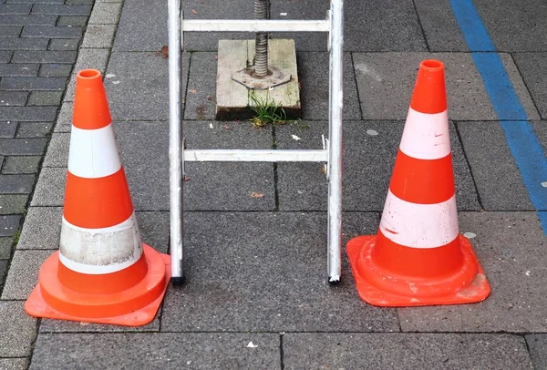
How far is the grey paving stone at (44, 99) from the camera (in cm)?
515.6
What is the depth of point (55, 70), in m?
5.449
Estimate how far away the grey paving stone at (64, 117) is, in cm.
491.0
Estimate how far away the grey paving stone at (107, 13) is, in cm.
611.7
